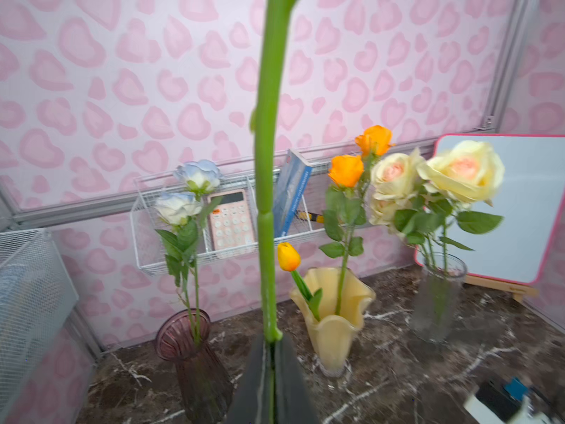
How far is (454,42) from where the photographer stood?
0.598m

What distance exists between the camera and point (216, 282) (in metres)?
0.689

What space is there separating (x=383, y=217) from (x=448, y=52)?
479mm

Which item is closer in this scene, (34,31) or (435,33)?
(34,31)

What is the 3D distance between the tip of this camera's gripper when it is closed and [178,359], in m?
0.371

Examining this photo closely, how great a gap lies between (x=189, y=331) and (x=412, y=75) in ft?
2.456

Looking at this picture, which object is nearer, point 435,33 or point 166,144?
point 166,144

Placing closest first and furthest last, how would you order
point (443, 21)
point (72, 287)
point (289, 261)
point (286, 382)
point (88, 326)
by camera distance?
point (286, 382)
point (289, 261)
point (72, 287)
point (443, 21)
point (88, 326)

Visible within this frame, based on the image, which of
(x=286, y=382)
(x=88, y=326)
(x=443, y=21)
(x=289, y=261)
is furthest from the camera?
(x=88, y=326)

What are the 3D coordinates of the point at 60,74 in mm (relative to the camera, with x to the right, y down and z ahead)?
(-407, -237, 413)

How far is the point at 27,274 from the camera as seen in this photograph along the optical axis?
0.380 metres

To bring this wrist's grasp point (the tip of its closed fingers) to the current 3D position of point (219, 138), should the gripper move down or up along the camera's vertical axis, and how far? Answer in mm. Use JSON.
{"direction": "up", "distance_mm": 209}

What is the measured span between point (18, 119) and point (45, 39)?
0.484 ft

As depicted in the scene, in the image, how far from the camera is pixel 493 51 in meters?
0.634

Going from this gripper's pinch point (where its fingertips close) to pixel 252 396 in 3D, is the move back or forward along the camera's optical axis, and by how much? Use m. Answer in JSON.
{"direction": "back", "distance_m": 0.033}

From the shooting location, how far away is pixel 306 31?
507 mm

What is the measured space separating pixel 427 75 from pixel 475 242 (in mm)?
431

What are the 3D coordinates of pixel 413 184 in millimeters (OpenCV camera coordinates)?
(181, -36, 337)

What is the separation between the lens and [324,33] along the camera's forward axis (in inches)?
20.36

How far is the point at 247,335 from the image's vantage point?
0.642 m

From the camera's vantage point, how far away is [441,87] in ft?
2.094

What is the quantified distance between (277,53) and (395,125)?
68.1 centimetres

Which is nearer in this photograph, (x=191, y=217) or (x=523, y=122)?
(x=191, y=217)

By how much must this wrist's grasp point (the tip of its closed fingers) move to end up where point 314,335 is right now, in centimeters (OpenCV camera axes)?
(6.2, 16.5, 34.8)

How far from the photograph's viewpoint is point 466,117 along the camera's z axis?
0.694 metres

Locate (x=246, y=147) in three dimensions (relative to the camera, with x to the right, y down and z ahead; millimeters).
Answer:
(-89, -144, 564)

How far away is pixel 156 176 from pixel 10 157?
10.29 inches
